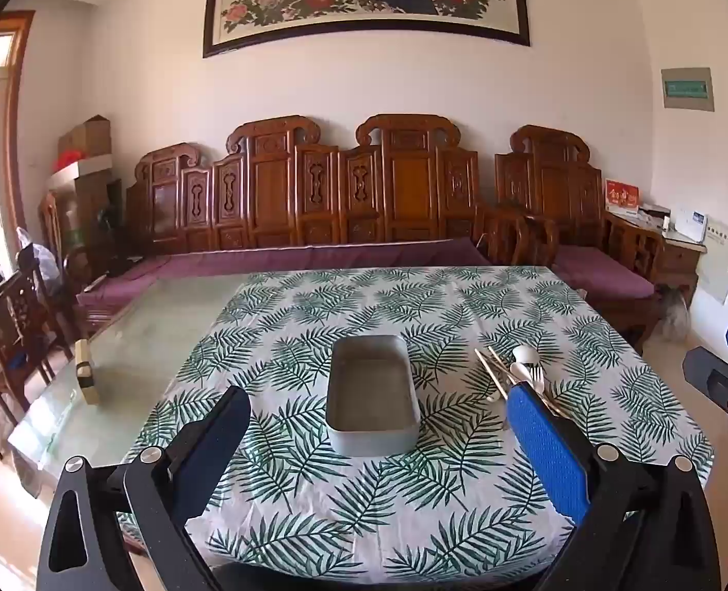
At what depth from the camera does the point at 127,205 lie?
1558 millimetres

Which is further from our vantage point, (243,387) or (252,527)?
(243,387)

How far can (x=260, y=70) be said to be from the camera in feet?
4.300

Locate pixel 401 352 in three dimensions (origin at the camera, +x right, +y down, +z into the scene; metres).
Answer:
(0.064, 0.097, 0.534)

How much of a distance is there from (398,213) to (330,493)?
53.65 inches

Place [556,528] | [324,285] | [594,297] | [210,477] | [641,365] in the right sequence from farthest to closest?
[594,297]
[324,285]
[641,365]
[556,528]
[210,477]

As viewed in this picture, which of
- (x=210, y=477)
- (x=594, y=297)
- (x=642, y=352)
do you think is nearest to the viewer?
(x=210, y=477)

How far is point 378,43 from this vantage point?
1.240 metres

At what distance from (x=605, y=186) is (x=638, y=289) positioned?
0.794 m

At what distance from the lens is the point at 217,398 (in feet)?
1.562

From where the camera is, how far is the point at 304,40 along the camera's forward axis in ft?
4.059

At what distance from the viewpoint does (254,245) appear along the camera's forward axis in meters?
1.584

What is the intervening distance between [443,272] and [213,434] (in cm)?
87.3

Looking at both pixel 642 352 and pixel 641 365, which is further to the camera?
pixel 642 352

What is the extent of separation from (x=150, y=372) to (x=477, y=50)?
74.37 inches

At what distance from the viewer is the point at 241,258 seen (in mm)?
1419

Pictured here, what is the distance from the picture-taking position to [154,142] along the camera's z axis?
1465 millimetres

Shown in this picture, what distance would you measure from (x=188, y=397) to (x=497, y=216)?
1201 millimetres

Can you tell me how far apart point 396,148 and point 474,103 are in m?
0.491

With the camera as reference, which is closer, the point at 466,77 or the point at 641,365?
the point at 641,365

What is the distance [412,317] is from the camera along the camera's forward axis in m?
0.689

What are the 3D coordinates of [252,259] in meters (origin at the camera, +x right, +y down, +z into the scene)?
(-0.520, -0.168, 1.413)

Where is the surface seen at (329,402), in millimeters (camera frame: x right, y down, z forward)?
(-48, 146, 416)
